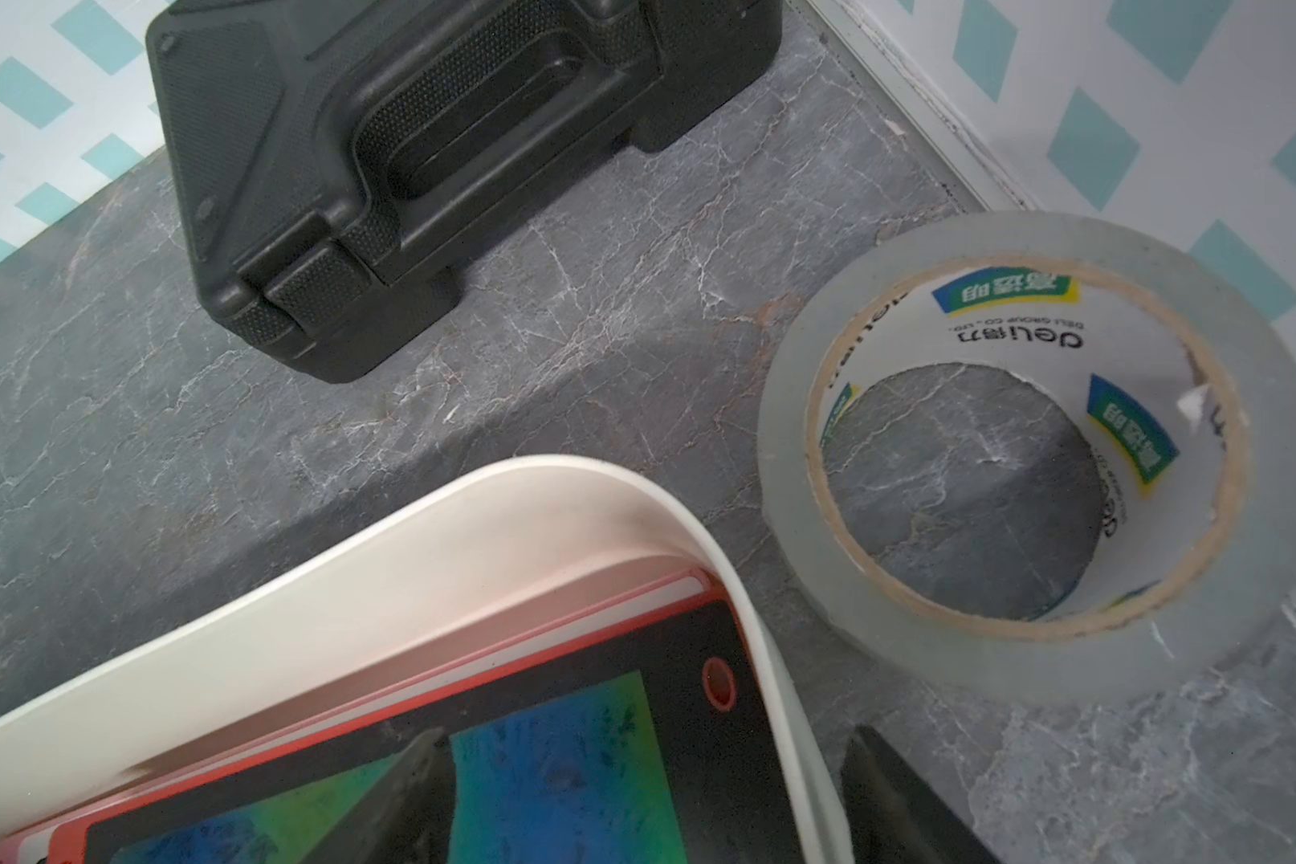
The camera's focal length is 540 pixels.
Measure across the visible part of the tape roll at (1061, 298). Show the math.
Actual span ≈ 10.0 cm
Edges: (1041, 213), (1041, 703)
Span in pixels = 703 − 213 = 490 px
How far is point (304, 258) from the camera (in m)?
0.185
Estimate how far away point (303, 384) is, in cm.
25.0
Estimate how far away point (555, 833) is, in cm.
15.2
